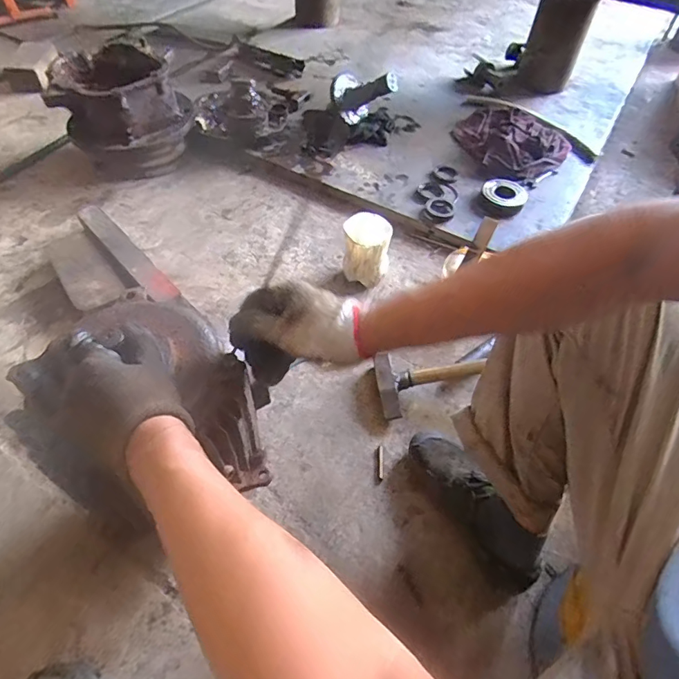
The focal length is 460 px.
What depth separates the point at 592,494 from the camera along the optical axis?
46.3cm

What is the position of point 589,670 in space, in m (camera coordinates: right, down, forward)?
(0.200, 0.265, 0.370)

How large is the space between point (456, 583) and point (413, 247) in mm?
684

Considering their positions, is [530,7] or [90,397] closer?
[90,397]

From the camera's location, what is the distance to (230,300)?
928mm

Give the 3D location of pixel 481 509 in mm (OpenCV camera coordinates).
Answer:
(187, 224, 607)

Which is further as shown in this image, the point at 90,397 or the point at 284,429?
the point at 284,429

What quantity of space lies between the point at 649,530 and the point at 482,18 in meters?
1.953

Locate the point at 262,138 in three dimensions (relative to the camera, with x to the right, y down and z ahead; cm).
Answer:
(-19.7, -51.4, 118.3)

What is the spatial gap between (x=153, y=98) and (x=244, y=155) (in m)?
0.236

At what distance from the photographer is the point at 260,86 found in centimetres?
138.5

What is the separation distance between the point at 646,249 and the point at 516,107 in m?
1.177

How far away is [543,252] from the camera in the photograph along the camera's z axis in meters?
0.352

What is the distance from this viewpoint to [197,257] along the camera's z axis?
39.12 inches

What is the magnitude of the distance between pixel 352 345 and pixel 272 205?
783 millimetres

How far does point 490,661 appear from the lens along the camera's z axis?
1.944 ft

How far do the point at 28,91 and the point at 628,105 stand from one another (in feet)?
5.791

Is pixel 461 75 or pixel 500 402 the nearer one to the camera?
pixel 500 402

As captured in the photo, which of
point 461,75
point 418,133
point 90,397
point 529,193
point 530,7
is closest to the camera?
point 90,397

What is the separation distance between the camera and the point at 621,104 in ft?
4.446

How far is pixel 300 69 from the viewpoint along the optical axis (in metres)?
1.424

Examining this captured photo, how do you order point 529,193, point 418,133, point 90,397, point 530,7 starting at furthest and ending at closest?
1. point 530,7
2. point 418,133
3. point 529,193
4. point 90,397

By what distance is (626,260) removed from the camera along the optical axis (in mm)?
333
